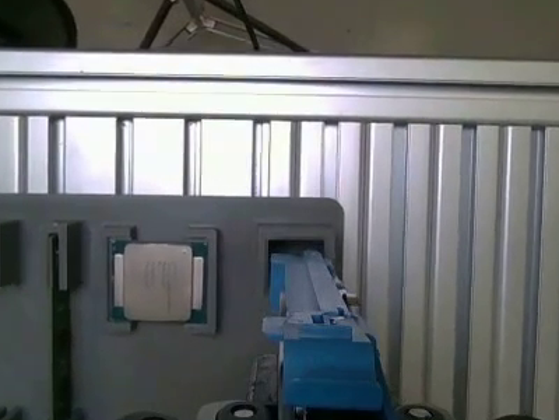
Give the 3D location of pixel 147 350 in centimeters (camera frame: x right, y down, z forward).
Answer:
(-7.4, 7.9, 31.0)

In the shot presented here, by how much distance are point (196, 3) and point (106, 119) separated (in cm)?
59.9

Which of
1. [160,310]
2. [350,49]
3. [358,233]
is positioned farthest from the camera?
[350,49]

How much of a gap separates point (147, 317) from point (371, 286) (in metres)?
0.127

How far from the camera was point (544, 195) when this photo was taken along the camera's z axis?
0.326 metres

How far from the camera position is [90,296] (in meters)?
0.308

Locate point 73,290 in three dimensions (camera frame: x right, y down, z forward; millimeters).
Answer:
(-116, 45, 308)

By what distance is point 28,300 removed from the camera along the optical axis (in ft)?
1.002

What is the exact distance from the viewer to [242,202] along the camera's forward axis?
12.24 inches

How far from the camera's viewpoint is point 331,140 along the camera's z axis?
12.64 inches

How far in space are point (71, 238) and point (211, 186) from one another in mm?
81

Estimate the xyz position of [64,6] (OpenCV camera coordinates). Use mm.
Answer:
(-426, -404, 1081)

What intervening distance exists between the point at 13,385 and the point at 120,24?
3.073 ft

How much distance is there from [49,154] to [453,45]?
38.95 inches

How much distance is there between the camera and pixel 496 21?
1125 millimetres

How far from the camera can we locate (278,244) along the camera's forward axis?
307mm

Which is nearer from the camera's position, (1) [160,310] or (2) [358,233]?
(1) [160,310]

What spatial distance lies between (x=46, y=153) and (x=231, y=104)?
11.0 centimetres

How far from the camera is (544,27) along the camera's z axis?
112.9 cm

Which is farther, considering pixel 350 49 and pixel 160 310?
pixel 350 49

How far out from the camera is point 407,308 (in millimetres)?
323

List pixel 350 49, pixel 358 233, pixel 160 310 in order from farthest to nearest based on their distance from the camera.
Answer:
pixel 350 49 → pixel 358 233 → pixel 160 310

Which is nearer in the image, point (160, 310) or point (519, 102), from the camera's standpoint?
point (160, 310)
